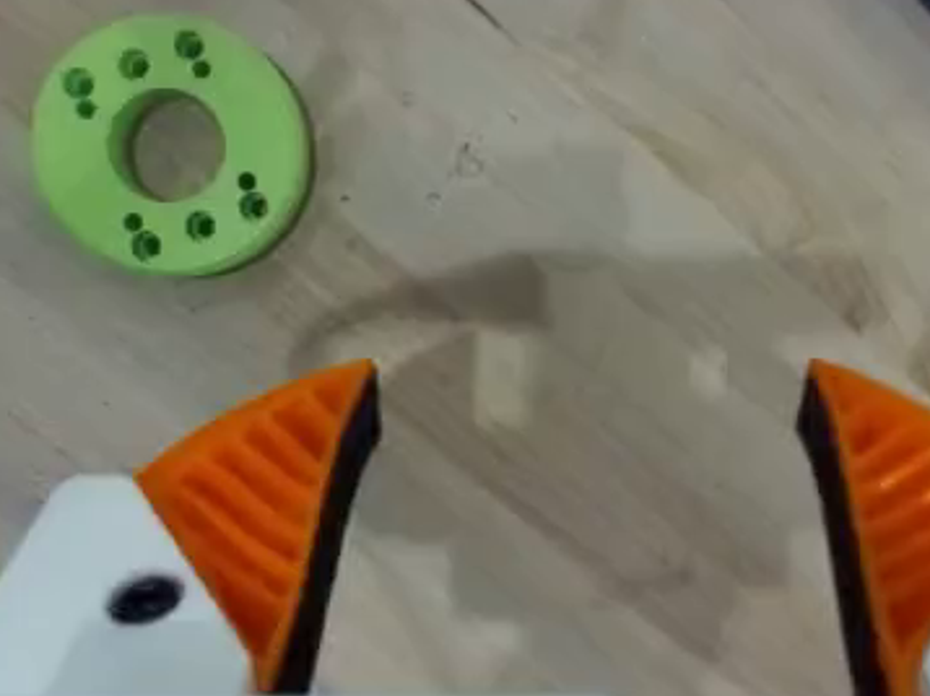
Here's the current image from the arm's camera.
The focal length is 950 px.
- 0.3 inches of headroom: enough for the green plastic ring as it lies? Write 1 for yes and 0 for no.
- 0
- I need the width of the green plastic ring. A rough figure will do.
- 4 inches
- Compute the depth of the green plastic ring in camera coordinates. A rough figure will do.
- 13 inches
